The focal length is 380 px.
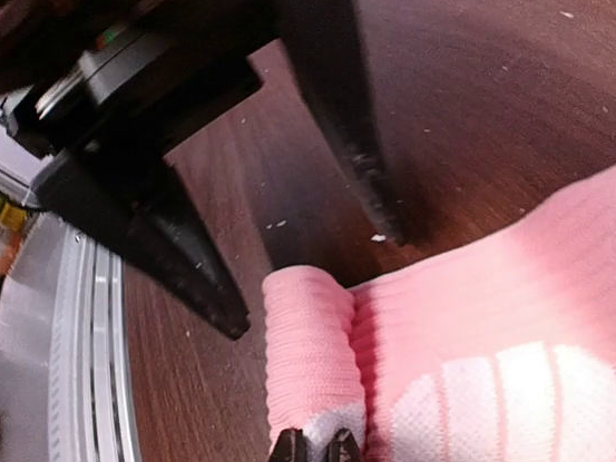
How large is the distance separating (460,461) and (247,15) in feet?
0.389

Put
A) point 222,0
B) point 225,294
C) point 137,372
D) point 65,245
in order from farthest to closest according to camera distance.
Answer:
point 65,245
point 137,372
point 225,294
point 222,0

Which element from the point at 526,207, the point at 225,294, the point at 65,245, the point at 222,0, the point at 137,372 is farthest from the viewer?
the point at 65,245

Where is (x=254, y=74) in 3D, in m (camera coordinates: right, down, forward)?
(-0.019, -0.055, 0.125)

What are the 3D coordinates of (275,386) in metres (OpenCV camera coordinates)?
(-0.009, 0.041, 0.094)

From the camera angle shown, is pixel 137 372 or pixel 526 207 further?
pixel 137 372

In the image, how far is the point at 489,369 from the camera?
8.0 centimetres

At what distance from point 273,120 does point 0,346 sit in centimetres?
60.4

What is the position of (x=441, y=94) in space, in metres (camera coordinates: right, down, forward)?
(0.055, -0.057, 0.143)

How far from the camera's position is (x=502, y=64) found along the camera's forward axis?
0.130 m

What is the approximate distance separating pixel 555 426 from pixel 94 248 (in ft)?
1.150

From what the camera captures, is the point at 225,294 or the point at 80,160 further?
the point at 225,294

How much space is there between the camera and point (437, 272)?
104mm

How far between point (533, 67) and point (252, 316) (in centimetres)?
15.1

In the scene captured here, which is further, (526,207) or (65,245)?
(65,245)

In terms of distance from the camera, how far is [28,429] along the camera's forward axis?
25.2 centimetres

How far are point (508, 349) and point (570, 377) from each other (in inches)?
0.71

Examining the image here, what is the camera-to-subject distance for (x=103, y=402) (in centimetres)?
19.1

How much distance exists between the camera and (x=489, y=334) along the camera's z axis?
0.279 feet

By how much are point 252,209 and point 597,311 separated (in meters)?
0.151

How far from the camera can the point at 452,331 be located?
0.301 ft

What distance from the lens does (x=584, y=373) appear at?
0.207 feet

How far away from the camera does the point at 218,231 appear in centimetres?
19.2
